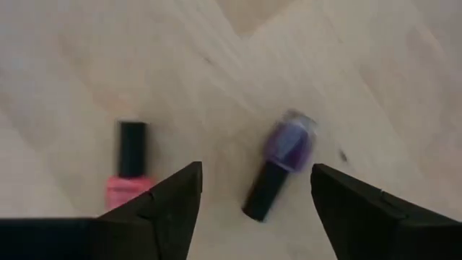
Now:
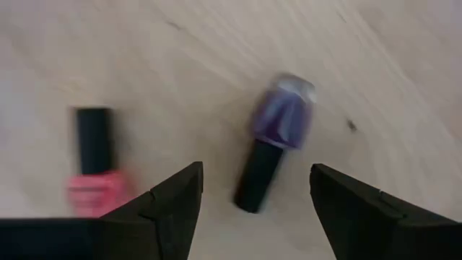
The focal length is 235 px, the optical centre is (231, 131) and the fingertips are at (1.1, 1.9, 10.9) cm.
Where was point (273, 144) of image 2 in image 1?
[281, 166]
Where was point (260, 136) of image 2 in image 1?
[270, 158]
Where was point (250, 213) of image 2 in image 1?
[257, 222]
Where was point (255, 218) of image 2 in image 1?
[260, 226]
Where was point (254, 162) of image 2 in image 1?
[265, 180]
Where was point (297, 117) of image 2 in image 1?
[301, 146]
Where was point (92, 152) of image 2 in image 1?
[131, 159]
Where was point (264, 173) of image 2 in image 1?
[270, 189]
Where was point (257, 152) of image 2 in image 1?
[266, 171]
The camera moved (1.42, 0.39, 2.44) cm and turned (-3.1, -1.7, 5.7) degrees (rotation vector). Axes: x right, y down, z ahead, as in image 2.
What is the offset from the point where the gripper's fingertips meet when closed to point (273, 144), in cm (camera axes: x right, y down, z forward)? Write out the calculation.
Match in image 1: (281, 166)
Lens distortion: small
Without the rotation = (281, 166) rotated by (3.1, 1.7, -5.7) degrees = (291, 148)
Parallax in x = 291 - 273 = 18 px
Pixels from centre = 291 - 231 = 60 px
Depth = (focal length × move right - pixels from centre × move ahead) / parallax = (235 × 1.42 - 60 × 2.44) / 18 = (333.7 - 146.4) / 18 = 187.3 / 18 = 10.4 cm
Right of the camera = (x - centre x) × depth / focal length = (273 - 231) × 10.4 / 235 = 1.9 cm
Down from the camera = (y - centre y) × depth / focal length = (144 - 131) × 10.4 / 235 = 0.6 cm
From the fingertips = (right, down, depth) - fingertips = (1.9, 0.6, 10.4) - (1.1, 1.9, 10.9) = (0.8, -1.3, -0.5) cm
Between the fingers? maybe
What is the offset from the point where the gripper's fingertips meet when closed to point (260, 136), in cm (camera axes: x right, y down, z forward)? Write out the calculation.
Match in image 1: (270, 158)
Lens distortion: small
Without the rotation = (270, 158) rotated by (3.1, 1.7, -5.7) degrees = (279, 141)
Parallax in x = 279 - 260 = 19 px
Pixels from centre = 279 - 231 = 48 px
Depth = (focal length × move right - pixels from centre × move ahead) / parallax = (235 × 1.42 - 48 × 2.44) / 19 = (333.7 - 117.12) / 19 = 216.58 / 19 = 11.4 cm
Right of the camera = (x - centre x) × depth / focal length = (260 - 231) × 11.4 / 235 = 1.4 cm
Down from the camera = (y - centre y) × depth / focal length = (136 - 131) × 11.4 / 235 = 0.2 cm
From the fingertips = (right, down, depth) - fingertips = (1.4, 0.2, 11.4) - (1.1, 1.9, 10.9) = (0.3, -1.7, 0.5) cm
Between the fingers? maybe
